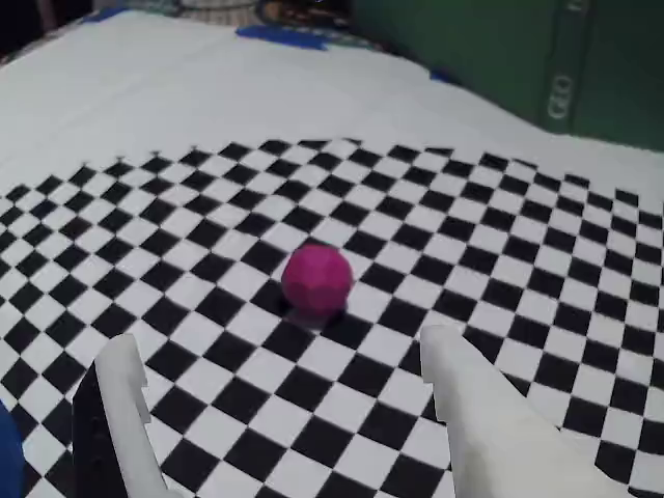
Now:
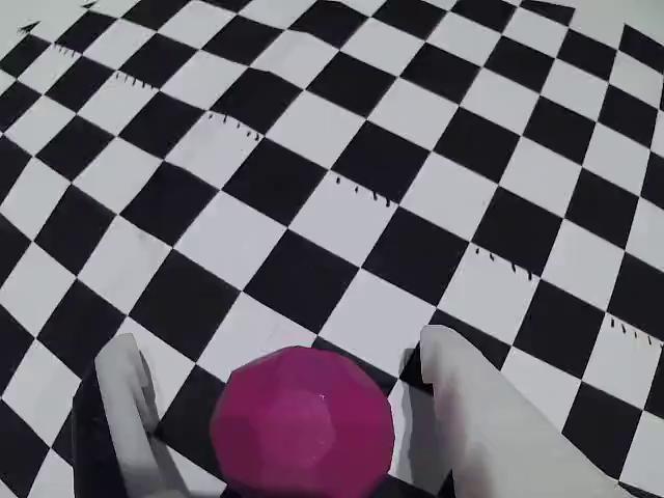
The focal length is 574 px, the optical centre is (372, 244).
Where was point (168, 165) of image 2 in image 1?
[253, 213]
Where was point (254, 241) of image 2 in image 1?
[295, 238]
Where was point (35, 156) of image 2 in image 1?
[179, 207]
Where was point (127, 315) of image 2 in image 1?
[237, 262]
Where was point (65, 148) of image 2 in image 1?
[197, 205]
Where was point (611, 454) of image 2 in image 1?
[462, 314]
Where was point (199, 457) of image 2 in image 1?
[269, 308]
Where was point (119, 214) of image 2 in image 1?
[231, 229]
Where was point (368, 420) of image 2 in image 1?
[342, 261]
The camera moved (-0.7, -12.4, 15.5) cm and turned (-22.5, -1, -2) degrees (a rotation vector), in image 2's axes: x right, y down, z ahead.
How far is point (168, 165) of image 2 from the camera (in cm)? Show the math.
In image 1: (253, 213)
Lens distortion: too large to triangulate
Depth ~ 14.2 cm
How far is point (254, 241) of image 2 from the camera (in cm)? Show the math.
In image 1: (295, 238)
Lens distortion: small
With the camera's turn undone = (295, 238) rotated by (22.5, 1, 2) degrees = (303, -3)
Shift in y = -3 - 241 = -244 px
Pixels from centre = -3 - 244 = -247 px
Depth = (focal length * move down - pixels from centre * move ahead) / shift = (574 * (-12.4) - (-247) * 15.5) / (-244) = (-7117.6 - (-3828.5)) / (-244) = -3289.1 / (-244) = 13.5 cm
